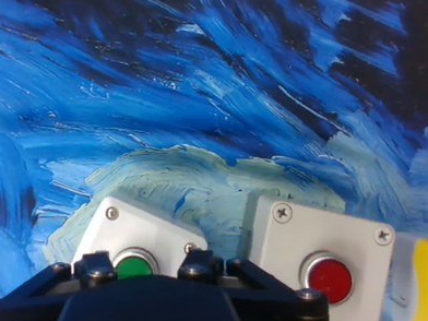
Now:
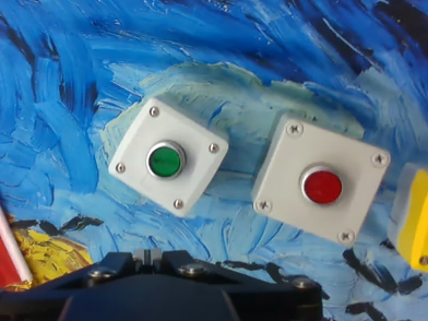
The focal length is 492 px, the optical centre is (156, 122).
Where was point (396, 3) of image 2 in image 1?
[352, 62]
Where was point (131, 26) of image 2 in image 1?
[69, 117]
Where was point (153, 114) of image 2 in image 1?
[111, 216]
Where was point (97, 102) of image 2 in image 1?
[36, 210]
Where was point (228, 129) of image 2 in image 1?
[196, 221]
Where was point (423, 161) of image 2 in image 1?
[413, 228]
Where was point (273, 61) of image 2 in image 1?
[235, 137]
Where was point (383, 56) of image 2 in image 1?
[349, 118]
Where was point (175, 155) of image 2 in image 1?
[144, 265]
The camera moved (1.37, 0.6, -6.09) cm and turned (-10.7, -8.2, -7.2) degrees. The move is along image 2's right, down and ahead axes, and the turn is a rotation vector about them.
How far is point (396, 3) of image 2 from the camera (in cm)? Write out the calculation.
Same point in image 1: (352, 62)
Lens distortion: small
Without the rotation = (352, 62) rotated by (10.7, 8.2, 7.2) degrees = (462, -9)
Disparity in x = 462 − 396 = 66 px
Pixels from centre = 462 − 156 = 306 px
Depth = (focal length × move right − pixels from centre × move ahead) / disparity = (492 × 1.37 − 306 × (-6.09)) / 66 = (674.04 − (-1863.54)) / 66 = 2537.58 / 66 = 38.4 cm
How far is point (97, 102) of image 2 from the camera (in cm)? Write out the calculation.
Same point in image 1: (36, 210)
Lens distortion: small
Without the rotation = (36, 210) rotated by (10.7, 8.2, 7.2) degrees = (106, 106)
Disparity in x = 106 − 97 = 9 px, too small to triangulate
Estimated depth ≈ 43.8 cm
